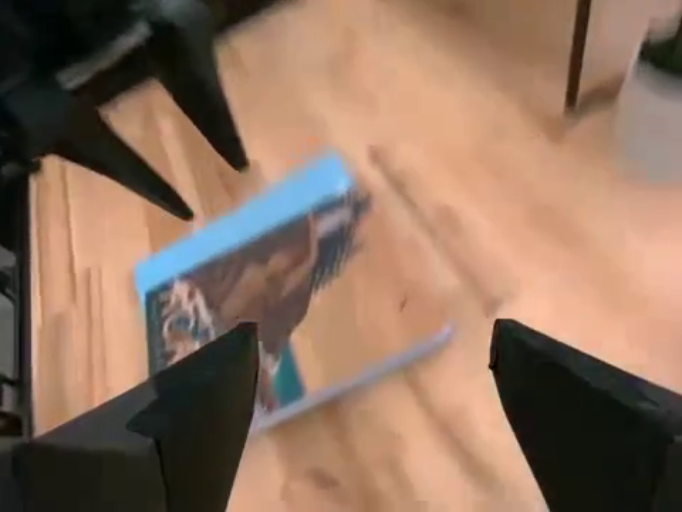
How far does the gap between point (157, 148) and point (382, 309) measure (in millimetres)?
357

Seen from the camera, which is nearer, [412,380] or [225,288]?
[412,380]

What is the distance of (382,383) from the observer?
315 mm

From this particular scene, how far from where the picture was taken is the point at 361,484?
0.932 ft

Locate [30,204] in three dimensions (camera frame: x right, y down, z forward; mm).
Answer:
(-382, -64, 557)

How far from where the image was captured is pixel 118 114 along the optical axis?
60.8cm

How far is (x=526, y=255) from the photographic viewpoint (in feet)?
1.099

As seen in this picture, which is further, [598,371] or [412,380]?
[412,380]

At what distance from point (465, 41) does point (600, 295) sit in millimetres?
306

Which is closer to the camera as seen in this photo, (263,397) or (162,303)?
(263,397)

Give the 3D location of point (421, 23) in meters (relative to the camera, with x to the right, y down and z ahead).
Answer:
(0.090, -0.260, 0.519)

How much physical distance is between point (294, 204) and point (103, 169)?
22.7 centimetres

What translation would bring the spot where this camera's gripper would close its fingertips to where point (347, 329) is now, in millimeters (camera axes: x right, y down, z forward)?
(-4, 35, 234)

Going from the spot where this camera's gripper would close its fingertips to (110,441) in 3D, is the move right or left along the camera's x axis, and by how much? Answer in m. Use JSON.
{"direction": "left", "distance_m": 0.036}

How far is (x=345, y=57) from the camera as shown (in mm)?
527

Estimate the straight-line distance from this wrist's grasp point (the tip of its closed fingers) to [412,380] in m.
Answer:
0.215

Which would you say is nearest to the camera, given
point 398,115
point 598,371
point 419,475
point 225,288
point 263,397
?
point 598,371

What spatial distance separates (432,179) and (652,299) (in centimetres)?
18.2

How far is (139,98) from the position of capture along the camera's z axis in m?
0.612

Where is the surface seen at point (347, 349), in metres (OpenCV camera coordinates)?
(0.004, 0.067, 0.335)

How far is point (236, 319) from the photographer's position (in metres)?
0.367

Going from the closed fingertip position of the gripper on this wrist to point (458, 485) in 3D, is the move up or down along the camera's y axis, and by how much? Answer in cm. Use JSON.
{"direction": "down", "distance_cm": 11.5}

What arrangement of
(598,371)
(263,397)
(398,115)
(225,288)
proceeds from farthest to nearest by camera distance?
(398,115) → (225,288) → (263,397) → (598,371)

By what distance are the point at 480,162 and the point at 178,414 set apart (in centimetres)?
37.0

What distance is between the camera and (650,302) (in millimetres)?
293

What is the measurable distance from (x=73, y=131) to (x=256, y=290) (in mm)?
212

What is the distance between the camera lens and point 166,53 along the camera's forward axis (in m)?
0.221
